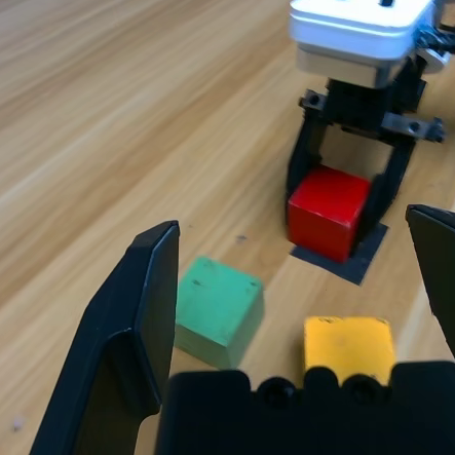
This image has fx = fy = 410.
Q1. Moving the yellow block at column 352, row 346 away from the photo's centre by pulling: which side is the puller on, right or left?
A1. right

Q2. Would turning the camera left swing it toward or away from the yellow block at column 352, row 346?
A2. away from

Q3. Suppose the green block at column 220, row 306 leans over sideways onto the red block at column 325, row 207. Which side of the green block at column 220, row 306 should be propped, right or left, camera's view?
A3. right

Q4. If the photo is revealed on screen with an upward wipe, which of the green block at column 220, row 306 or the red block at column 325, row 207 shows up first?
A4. the green block

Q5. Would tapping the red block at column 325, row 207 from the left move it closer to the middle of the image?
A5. no

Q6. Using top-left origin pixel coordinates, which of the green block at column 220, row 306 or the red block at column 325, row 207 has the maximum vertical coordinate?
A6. the green block

